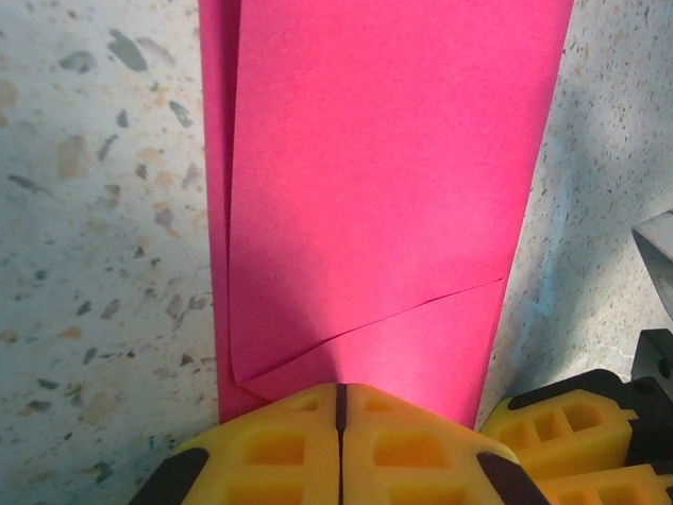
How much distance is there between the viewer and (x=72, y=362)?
0.057m

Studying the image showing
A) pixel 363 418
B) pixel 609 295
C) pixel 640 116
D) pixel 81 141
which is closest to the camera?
pixel 81 141

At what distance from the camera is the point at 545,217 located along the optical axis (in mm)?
144

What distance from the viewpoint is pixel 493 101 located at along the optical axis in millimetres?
106

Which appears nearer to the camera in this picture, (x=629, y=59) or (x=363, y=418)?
(x=363, y=418)

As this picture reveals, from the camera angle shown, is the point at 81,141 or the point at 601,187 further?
the point at 601,187

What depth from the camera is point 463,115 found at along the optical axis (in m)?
0.099

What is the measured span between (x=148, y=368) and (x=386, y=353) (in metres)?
0.057

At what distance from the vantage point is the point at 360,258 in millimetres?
89

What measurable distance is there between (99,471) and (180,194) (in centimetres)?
4.5

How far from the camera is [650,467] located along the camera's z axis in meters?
0.116

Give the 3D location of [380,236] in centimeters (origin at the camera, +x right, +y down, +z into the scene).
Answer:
(1.0, -0.3, 9.1)

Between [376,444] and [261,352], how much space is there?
26mm

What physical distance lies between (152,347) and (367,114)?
5.6 cm

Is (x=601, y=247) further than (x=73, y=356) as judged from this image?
Yes

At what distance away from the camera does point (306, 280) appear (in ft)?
0.264

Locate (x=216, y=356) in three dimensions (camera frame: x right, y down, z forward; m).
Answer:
(-0.021, 0.018, 0.072)

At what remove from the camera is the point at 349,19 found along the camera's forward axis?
0.236ft

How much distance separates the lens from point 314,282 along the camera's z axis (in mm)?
82

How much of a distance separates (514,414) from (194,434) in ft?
0.402

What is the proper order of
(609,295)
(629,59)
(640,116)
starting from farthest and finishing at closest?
(609,295), (640,116), (629,59)

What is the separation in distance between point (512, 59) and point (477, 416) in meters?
0.117

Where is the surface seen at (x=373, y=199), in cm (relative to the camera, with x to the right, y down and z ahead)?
(0.8, -1.1, 8.7)
